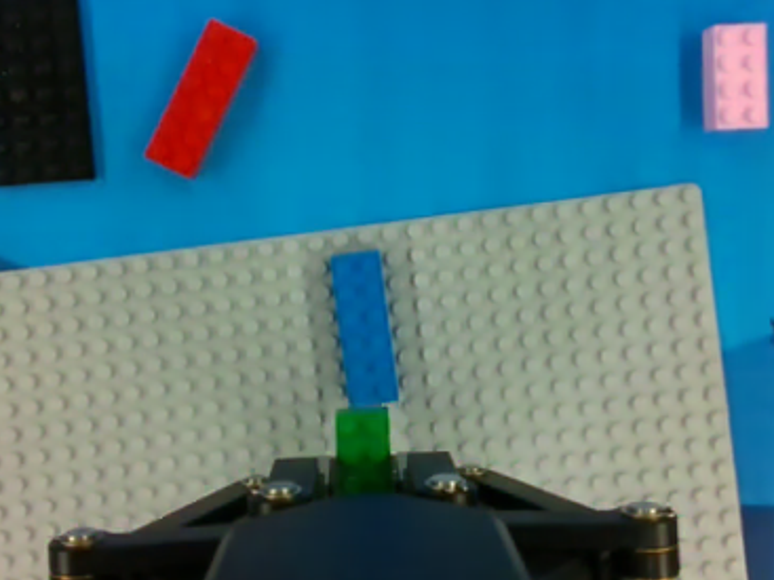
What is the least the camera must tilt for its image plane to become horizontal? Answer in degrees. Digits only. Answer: 5
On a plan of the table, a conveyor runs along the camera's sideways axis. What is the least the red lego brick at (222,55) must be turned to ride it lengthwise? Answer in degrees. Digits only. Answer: 64
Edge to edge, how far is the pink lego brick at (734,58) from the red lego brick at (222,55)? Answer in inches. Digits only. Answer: 5.5
